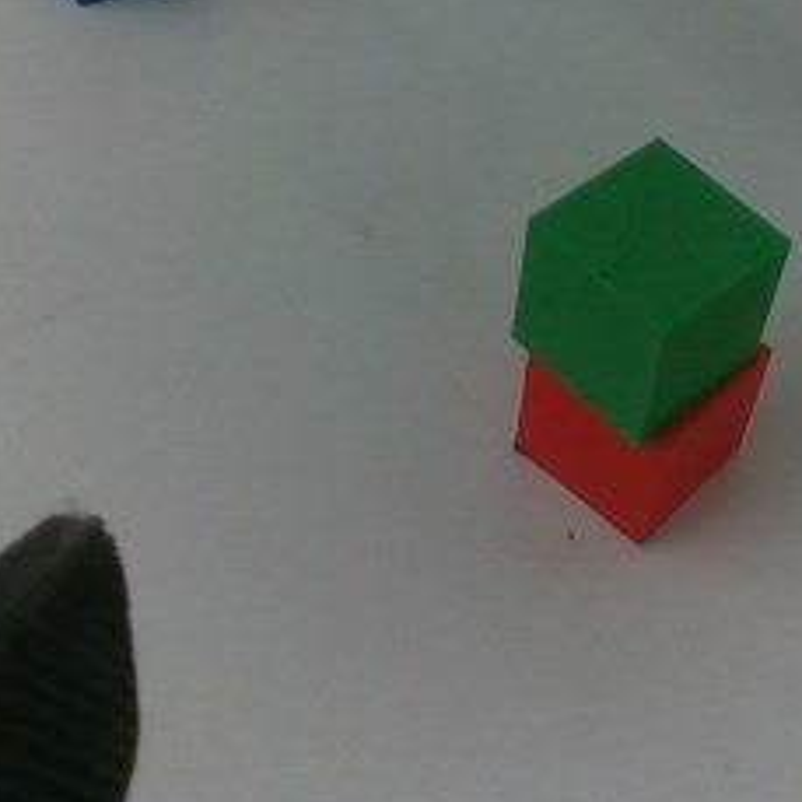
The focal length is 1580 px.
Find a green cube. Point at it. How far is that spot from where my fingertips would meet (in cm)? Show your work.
Where the fingertips would meet: pixel (607, 652), depth ~ 11.9 cm
Green cube: pixel (653, 253), depth ~ 39.7 cm
Forward = object depth - fingertip depth = 39.7 - 11.9 = 27.8 cm
Right of the fingertips ~ 2.9 cm
Down from the fingertips ~ -2.5 cm
Straight-line distance = sqrt(forward**2 + right**2 + down**2) = sqrt(27.8**2 + 2.9**2 + (-2.5)**2) = 28.1 cm
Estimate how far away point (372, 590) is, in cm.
43.8
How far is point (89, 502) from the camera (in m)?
0.447
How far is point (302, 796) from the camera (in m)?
0.398
